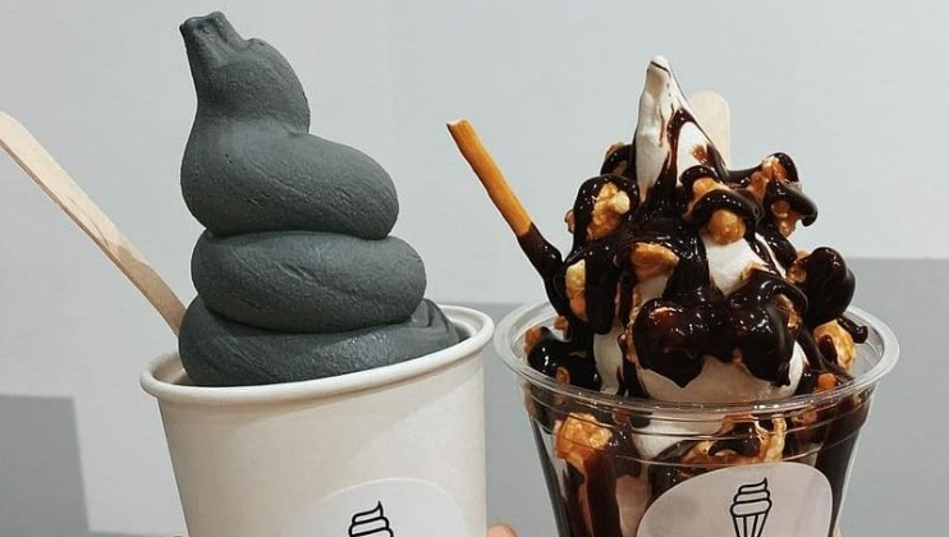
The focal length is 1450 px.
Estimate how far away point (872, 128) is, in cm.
50.3
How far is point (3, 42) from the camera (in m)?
0.49
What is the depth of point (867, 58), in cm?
49.7
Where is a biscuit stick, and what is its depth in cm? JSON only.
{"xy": [507, 203], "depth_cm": 38.0}
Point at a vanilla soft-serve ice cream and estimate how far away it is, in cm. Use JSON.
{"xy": [693, 272], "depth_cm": 34.6}
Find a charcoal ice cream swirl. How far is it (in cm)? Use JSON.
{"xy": [289, 233], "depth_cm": 34.6}
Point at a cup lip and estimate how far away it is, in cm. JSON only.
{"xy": [690, 408], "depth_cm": 34.4}
